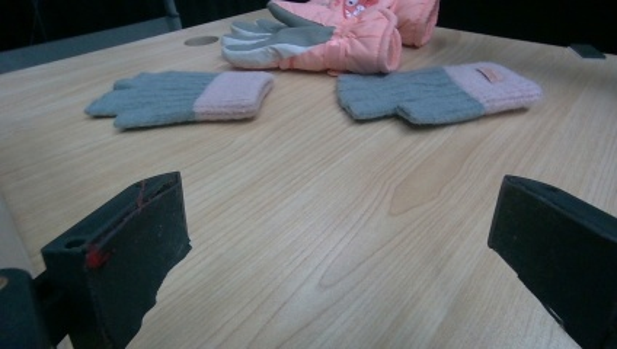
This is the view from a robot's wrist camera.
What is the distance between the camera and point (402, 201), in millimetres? 182 millimetres.
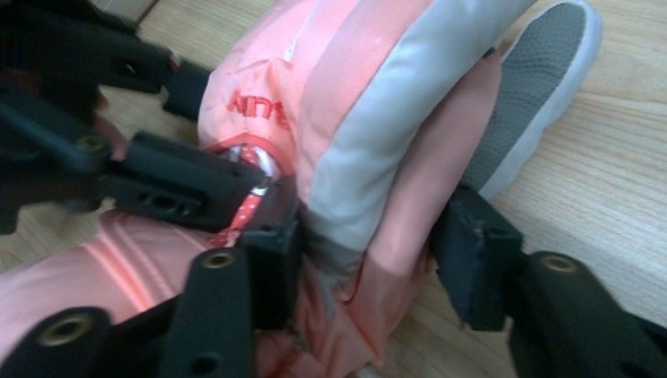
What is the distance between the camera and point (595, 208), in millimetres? 119 millimetres.
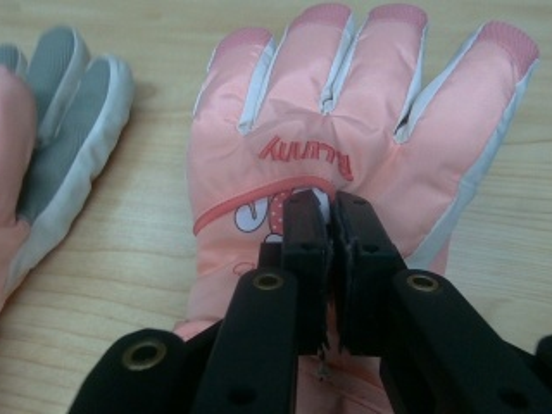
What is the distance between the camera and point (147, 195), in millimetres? 185 millimetres.
